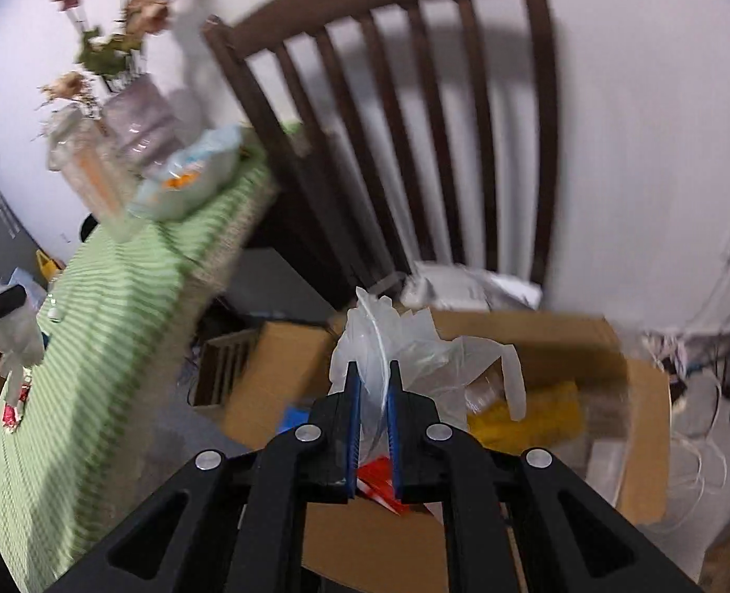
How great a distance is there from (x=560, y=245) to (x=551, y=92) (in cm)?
38.6

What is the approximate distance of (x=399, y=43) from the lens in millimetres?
271

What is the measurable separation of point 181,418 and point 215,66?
4.309ft

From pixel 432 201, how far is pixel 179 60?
0.552m

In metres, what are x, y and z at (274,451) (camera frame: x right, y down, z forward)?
(-0.022, 0.037, 0.068)

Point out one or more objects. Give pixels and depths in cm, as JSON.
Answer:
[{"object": "red-and-white scrap", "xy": [381, 481], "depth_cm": 22.2}, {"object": "open cardboard box", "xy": [549, 329], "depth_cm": 27.0}, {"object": "dark wooden chair", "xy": [402, 125], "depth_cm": 33.2}]

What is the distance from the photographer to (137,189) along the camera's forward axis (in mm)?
451

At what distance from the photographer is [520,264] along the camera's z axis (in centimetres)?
44.2

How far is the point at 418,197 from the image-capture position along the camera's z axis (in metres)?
0.399

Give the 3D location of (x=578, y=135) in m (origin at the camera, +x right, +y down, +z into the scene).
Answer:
(0.323, -0.244, 0.366)

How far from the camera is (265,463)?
2.49 inches

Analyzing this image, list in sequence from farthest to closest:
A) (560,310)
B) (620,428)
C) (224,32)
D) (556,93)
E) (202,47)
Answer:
1. (560,310)
2. (202,47)
3. (224,32)
4. (556,93)
5. (620,428)

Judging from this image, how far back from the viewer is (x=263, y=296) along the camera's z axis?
3.456 feet

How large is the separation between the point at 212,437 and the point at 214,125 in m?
1.080

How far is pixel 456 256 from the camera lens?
45.2 centimetres

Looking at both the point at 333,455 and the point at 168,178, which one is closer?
the point at 333,455

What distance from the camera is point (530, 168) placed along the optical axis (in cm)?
33.8
